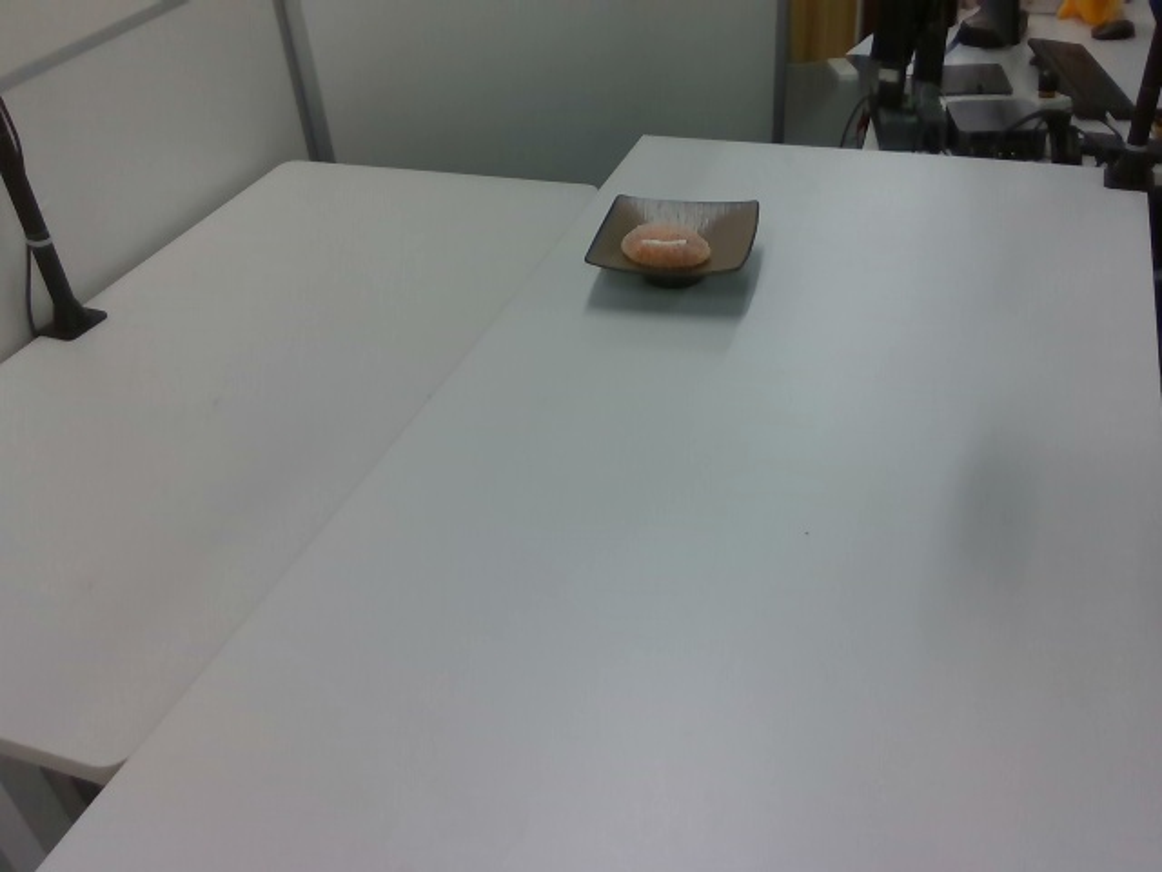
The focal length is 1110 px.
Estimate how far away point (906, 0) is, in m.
0.927
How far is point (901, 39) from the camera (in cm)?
94.1
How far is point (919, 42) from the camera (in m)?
0.968
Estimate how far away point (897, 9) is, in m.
0.934
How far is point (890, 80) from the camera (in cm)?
98.1
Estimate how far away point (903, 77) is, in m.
0.978
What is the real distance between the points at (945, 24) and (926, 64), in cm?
4.6
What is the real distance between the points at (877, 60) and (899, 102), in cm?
5.0
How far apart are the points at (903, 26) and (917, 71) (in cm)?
13.5
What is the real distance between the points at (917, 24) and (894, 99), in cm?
6.5
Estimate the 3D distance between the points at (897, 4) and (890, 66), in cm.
5.1
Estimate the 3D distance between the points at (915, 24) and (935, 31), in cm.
7.7
